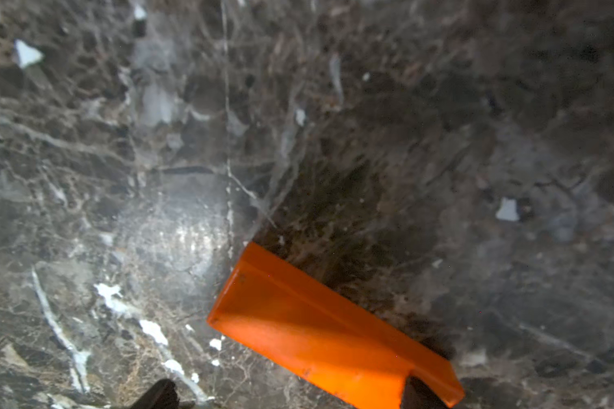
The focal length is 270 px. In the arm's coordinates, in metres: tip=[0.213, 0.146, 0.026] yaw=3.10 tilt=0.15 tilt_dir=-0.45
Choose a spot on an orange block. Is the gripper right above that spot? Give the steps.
Orange block: at (318, 335)
Where the gripper would land: (286, 377)
Gap right in the image ~ 0.010 m
Gap up in the image ~ 0.019 m
Image right, in the arm's axes = (cos(yaw), sin(yaw)) = (cos(3.10), sin(3.10)) = (-0.999, 0.042)
Image up, in the arm's axes = (-sin(yaw), cos(yaw)) = (-0.042, -0.999)
Move = gap right * image right + gap up * image up = 0.010 * (-0.999, 0.042) + 0.019 * (-0.042, -0.999) = (-0.011, -0.019) m
Goal = tip + move = (0.213, 0.146) + (-0.011, -0.019) = (0.202, 0.127) m
Distance to move = sqrt((-0.011)**2 + (-0.019)**2) = 0.022 m
Lined up (within 0.02 m)? 0.022 >= 0.02, so no
